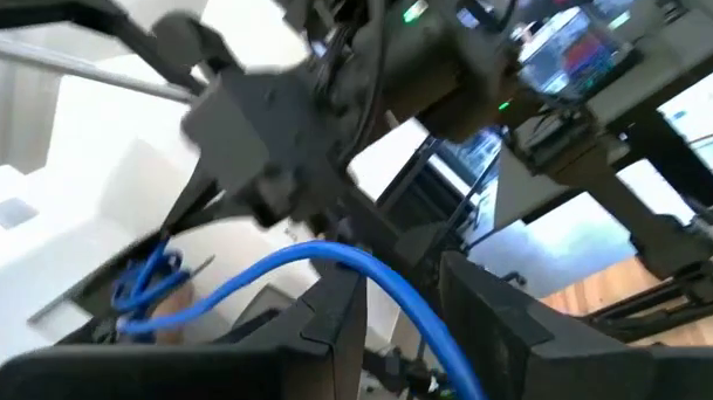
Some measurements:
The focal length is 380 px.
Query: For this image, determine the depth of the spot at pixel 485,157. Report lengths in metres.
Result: 3.36
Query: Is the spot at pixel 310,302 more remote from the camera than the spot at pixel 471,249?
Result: No.
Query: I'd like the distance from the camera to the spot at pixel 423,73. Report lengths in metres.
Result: 0.20
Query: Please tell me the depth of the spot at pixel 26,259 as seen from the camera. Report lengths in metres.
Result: 2.89
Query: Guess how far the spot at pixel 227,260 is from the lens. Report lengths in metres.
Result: 3.03
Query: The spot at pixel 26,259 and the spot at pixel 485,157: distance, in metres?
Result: 3.76
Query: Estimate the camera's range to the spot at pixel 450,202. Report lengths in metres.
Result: 3.19
